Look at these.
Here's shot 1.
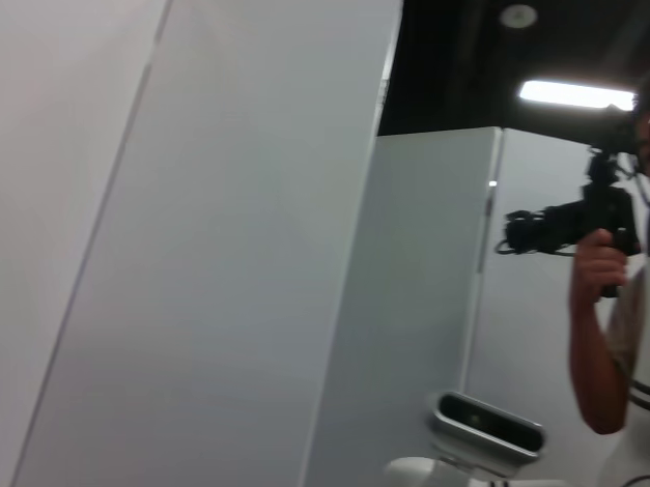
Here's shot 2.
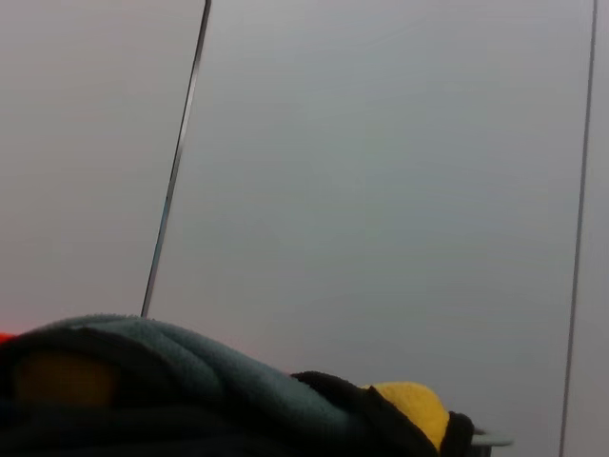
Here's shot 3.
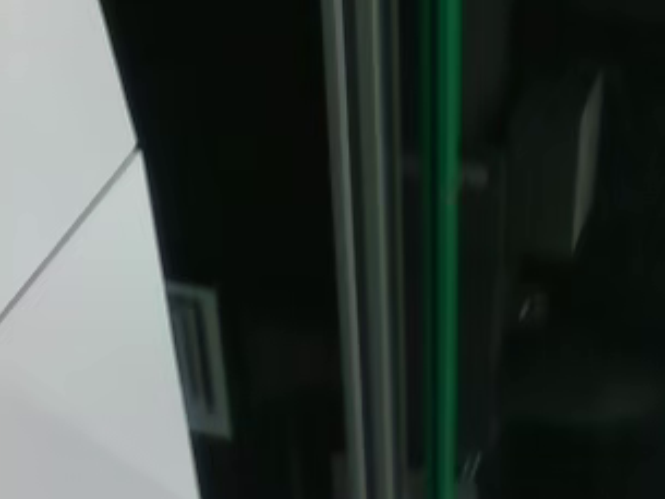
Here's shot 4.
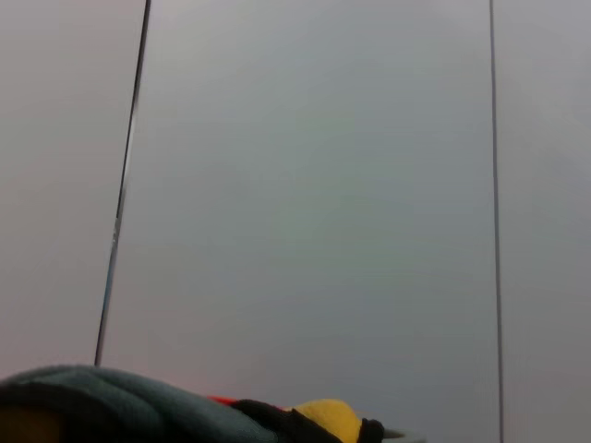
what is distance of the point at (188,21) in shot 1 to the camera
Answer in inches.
The camera is 40.9 in from the point at (188,21) in shot 1.
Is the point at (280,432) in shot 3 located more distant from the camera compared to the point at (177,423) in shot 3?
Yes
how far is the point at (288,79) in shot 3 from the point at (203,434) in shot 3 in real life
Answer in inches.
Around 42.7 in.
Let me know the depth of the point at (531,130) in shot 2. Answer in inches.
The depth is 21.5 in.
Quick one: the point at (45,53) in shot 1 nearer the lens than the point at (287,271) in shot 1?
Yes
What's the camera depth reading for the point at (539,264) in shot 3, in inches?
About 109.5 in.
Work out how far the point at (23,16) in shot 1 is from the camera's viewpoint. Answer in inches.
Roughly 27.7 in.
